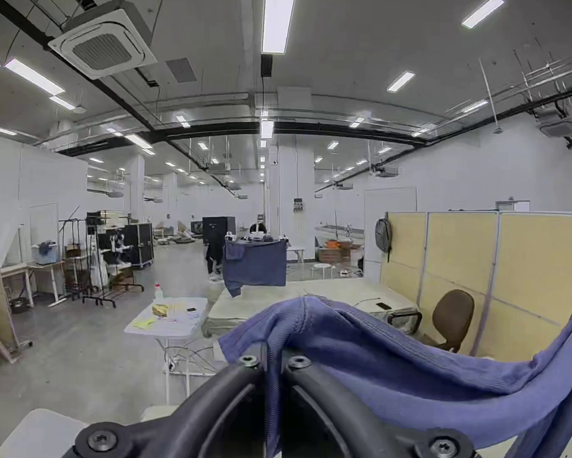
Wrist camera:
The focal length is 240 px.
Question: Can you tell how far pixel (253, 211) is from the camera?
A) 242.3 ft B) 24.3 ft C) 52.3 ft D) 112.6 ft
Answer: B)

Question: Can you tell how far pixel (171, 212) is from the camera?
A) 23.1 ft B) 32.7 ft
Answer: A)

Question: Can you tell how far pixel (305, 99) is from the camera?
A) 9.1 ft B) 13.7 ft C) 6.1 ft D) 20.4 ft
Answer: D)

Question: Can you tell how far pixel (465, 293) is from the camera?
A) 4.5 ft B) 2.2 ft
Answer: A)

